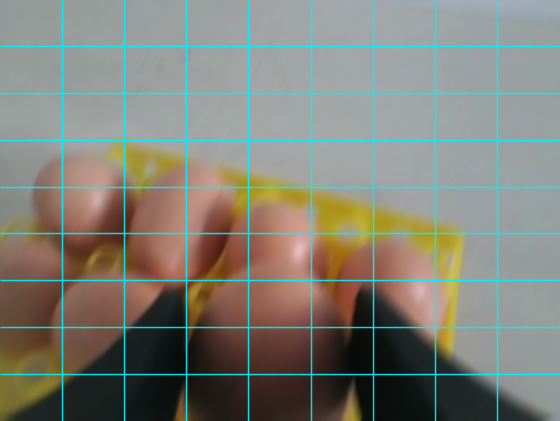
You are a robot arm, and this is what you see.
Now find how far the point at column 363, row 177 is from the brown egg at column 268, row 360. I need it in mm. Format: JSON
{"estimate_mm": 204}
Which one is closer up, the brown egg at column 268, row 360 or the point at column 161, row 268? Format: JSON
{"estimate": "brown egg at column 268, row 360"}
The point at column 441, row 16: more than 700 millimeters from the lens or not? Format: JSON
{"estimate": false}
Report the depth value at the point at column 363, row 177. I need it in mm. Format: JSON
{"estimate_mm": 290}
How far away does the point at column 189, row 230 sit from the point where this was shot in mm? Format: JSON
{"estimate_mm": 192}
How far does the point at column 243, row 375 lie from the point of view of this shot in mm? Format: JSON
{"estimate_mm": 100}
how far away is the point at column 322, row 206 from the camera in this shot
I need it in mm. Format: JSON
{"estimate_mm": 249}
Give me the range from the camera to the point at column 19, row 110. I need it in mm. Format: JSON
{"estimate_mm": 332}
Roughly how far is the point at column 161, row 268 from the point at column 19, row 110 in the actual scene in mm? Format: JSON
{"estimate_mm": 219}
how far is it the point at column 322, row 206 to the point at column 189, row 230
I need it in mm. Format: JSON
{"estimate_mm": 83}
